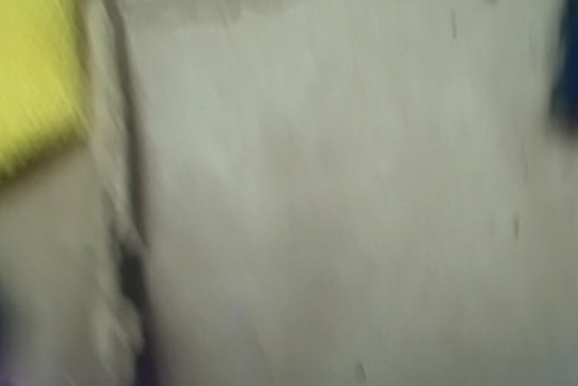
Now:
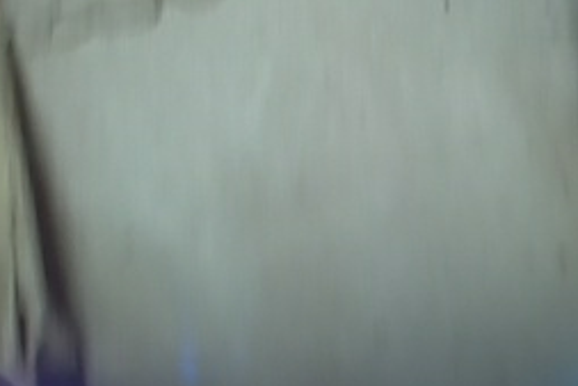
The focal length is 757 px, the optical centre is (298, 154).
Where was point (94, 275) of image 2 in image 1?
[163, 196]
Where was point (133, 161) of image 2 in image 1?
[202, 116]
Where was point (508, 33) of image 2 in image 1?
[493, 55]
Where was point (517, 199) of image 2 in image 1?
[486, 179]
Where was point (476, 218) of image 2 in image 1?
[454, 189]
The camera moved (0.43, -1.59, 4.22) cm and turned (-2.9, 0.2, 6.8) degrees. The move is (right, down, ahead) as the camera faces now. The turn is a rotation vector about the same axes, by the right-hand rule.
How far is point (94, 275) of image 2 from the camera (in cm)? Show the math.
Same point in image 1: (163, 196)
Lens distortion: small
With the camera's turn undone = (163, 196) rotated by (2.9, -0.2, -6.8) degrees = (164, 174)
Shift in y = 174 − 275 = -101 px
Pixels from centre = 174 − 154 = 20 px
Depth = (focal length × move down − pixels from centre × move ahead) ÷ shift = (757 × (-1.59) − 20 × 4.22) ÷ (-101) = (-1203.63 − 84.4) ÷ (-101) = -1288.03 ÷ (-101) = 12.8 cm
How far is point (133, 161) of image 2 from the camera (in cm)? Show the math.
Same point in image 1: (202, 116)
Lens distortion: small
With the camera's turn undone = (202, 116) rotated by (2.9, -0.2, -6.8) degrees = (193, 89)
Shift in y = 89 − 161 = -72 px
Pixels from centre = 89 − 154 = -65 px
Depth = (focal length × move down − pixels from centre × move ahead) ÷ shift = (757 × (-1.59) − (-65) × 4.22) ÷ (-72) = (-1203.63 − (-274.3)) ÷ (-72) = -929.33 ÷ (-72) = 12.9 cm
